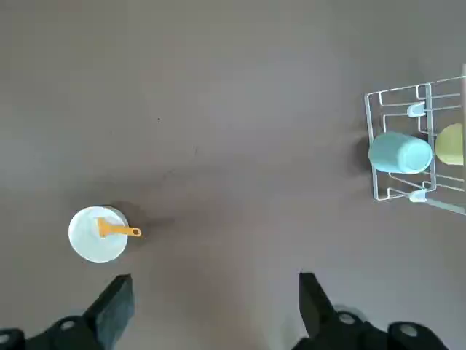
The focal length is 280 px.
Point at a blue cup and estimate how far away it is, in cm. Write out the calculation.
Pixel: (395, 152)
Edge pixels: (369, 150), (432, 155)
Apparent size = sqrt((432 - 369)**2 + (155 - 150)**2) = 63 px
Real size ~ 11.4 cm
Distance from the camera = focal length * real size / apparent size = 280 * 11.4 / 63 = 50.7 cm
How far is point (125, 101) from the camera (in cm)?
57.5
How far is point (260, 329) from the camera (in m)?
0.67
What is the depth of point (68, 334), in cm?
9.0
